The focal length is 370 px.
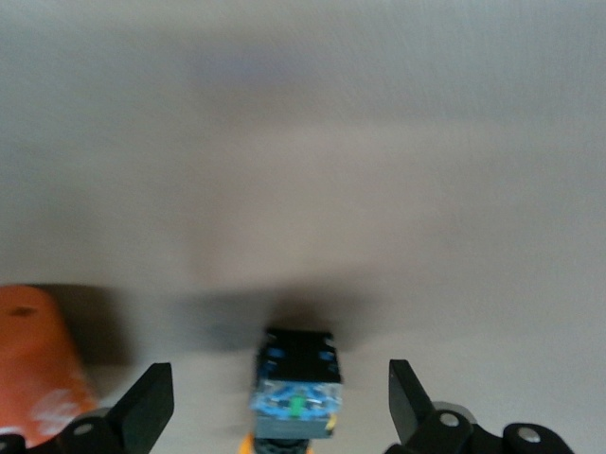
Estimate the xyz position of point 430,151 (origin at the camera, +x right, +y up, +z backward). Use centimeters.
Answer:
(4.5, 2.9, -13.2)

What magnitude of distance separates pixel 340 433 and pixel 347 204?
14.9 centimetres

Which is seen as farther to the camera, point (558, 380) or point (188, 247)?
point (558, 380)

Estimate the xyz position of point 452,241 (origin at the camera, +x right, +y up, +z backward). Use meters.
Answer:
(0.061, -0.004, -0.153)

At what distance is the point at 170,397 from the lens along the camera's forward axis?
0.491 ft

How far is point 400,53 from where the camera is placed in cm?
11.5

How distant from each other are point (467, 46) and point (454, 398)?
18.2 cm

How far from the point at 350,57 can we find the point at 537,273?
12.9cm

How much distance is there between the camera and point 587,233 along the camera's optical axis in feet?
0.514

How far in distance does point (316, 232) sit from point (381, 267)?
33 millimetres

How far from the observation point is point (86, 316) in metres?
0.156

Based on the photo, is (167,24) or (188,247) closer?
(167,24)

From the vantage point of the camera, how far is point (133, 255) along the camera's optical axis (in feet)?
0.467

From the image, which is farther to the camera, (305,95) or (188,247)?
(188,247)

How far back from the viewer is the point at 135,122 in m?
0.118

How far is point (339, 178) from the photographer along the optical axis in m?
0.134

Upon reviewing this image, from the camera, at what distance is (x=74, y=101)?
0.113m

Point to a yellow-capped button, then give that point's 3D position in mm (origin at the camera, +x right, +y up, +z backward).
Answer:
[295,383], at (-4, -61, -145)
